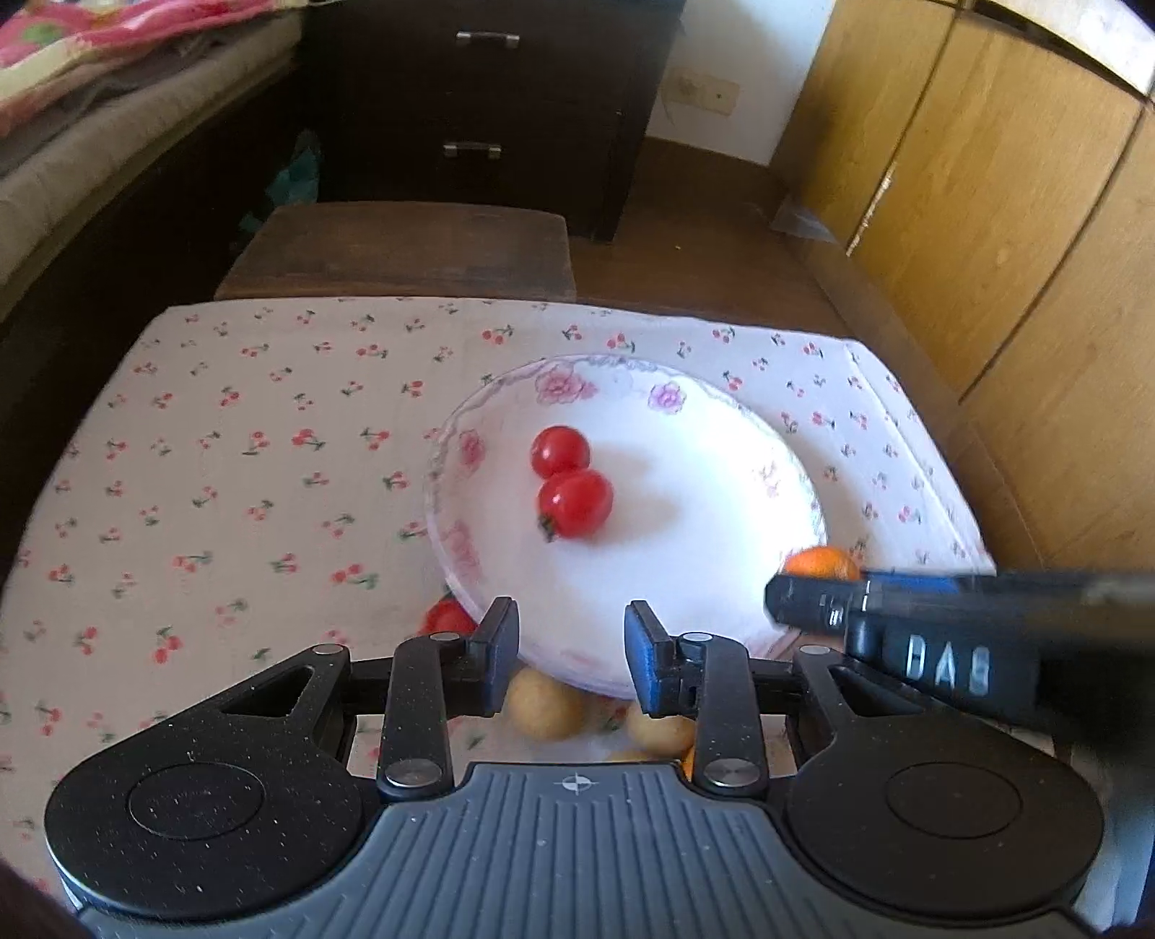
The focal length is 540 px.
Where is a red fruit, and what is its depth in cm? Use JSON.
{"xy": [447, 614], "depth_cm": 19.8}
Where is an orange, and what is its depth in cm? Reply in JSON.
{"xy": [816, 562], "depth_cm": 17.4}
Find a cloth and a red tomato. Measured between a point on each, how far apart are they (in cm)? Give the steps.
Cloth: pixel (230, 513), depth: about 22.2 cm
Red tomato: pixel (575, 500), depth: about 23.0 cm
Difference across the image: about 16.6 cm
Depth difference = 23.0 - 22.2 = 0.8 cm
Distance = sqrt(difference across the image^2 + depth difference^2) = sqrt(16.6^2 + 0.8^2) = 16.6 cm
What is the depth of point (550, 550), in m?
0.241
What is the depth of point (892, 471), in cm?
32.5
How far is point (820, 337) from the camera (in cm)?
39.8
